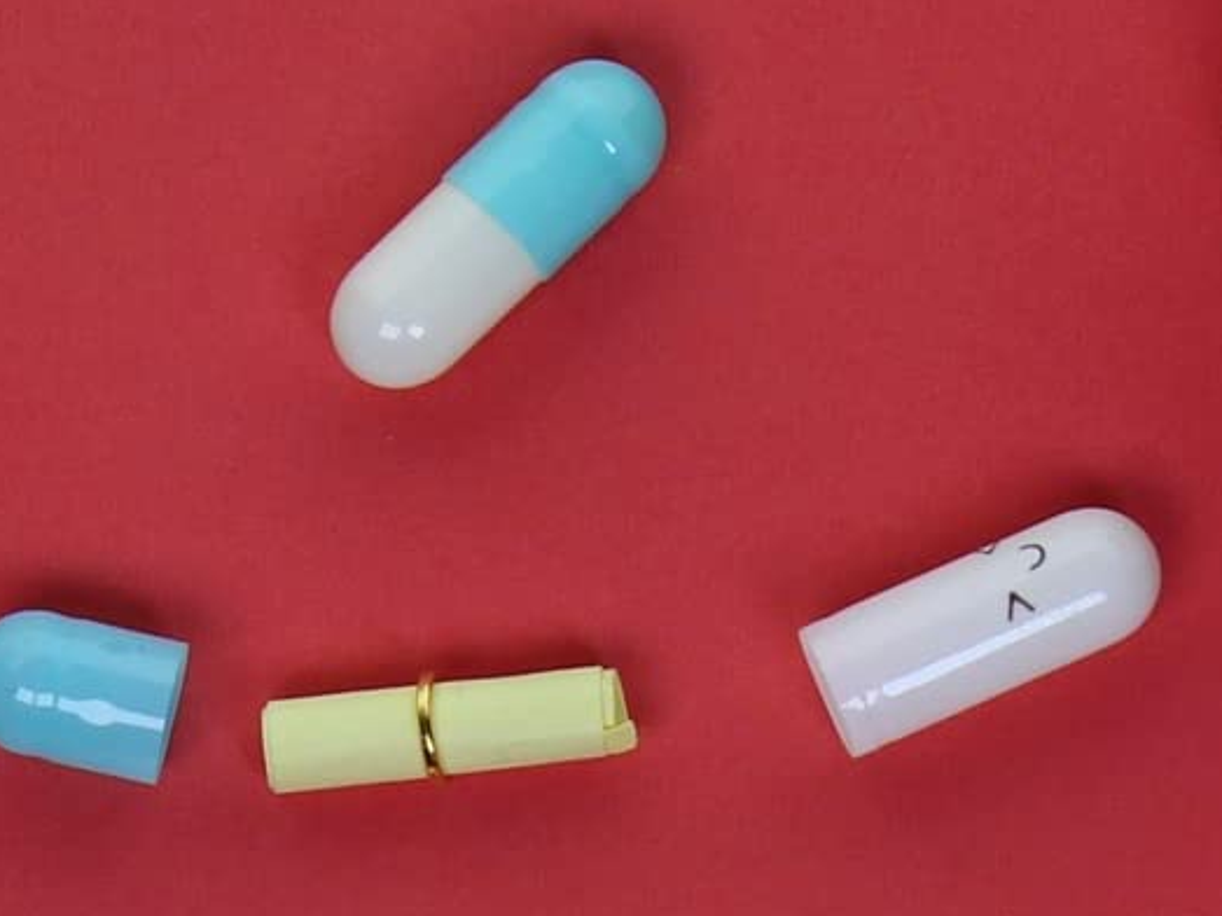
Q: What's the grasp width for the white capsule half at pixel (980, 627)?
A: 0.8 centimetres
Q: how wide the rolled yellow paper note at pixel (447, 727) is?
A: 0.5 centimetres
Q: Actual length of the rolled yellow paper note at pixel (447, 727), please.
A: 2.0 centimetres
Q: What is the length of the white capsule half at pixel (980, 627) at its widest or tallest, whichever is longer?
A: 2.0 centimetres
Q: how far between the white capsule half at pixel (980, 627) and the rolled yellow paper note at pixel (447, 727)
A: 3.0 centimetres
